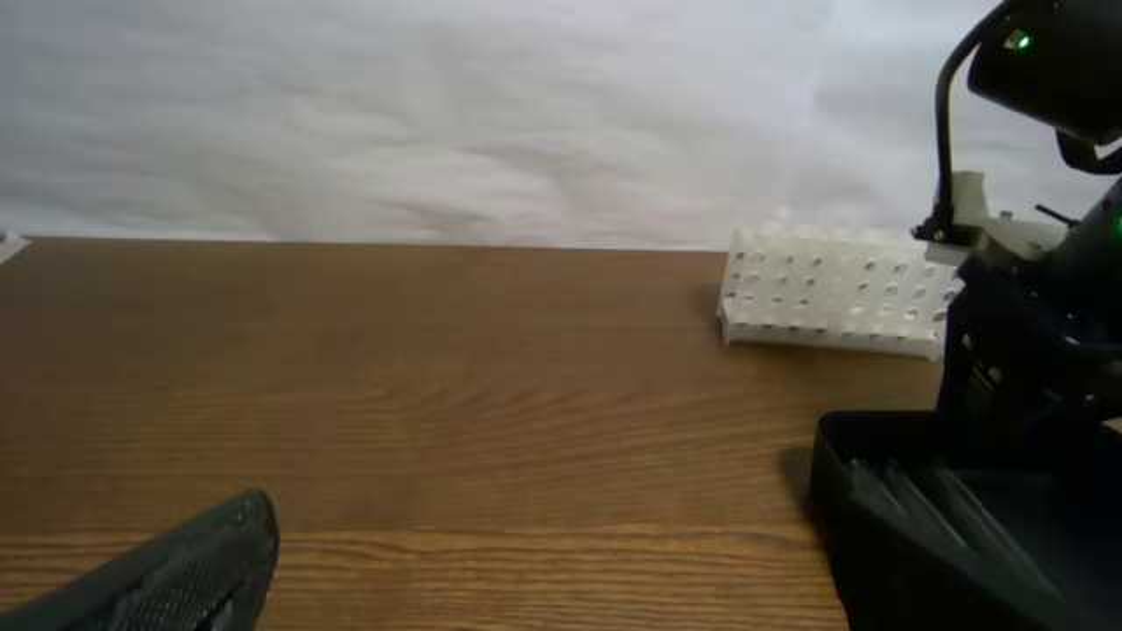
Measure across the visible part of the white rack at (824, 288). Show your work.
Actual span ≈ 9.9 cm
Edges: (835, 346), (845, 231)
Apparent span = √((845 - 835)² + (346 - 231)²) = 115 px
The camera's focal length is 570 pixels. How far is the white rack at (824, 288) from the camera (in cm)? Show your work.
Depth = focal length · actual span / apparent span = 570 · 9.9 / 115 = 49.1 cm
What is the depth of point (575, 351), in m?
0.462
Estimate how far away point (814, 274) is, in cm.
45.6
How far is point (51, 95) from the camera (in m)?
0.549
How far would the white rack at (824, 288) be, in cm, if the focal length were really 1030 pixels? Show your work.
Depth = focal length · actual span / apparent span = 1030 · 9.9 / 115 = 88.7 cm
